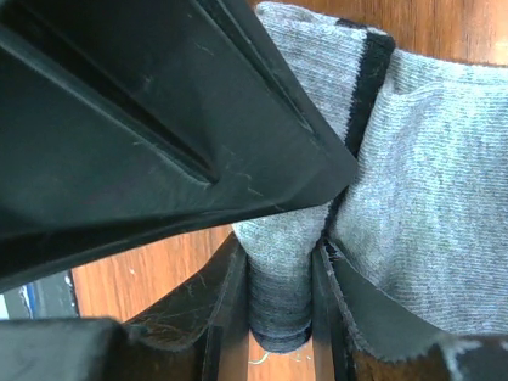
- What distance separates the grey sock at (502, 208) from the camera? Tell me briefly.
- About 11 centimeters.
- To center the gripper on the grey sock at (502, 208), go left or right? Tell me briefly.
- right
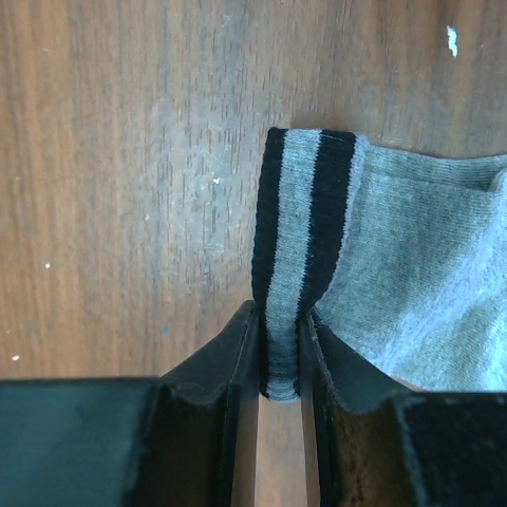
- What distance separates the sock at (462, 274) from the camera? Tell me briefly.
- About 14 centimeters.
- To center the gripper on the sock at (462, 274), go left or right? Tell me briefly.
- right
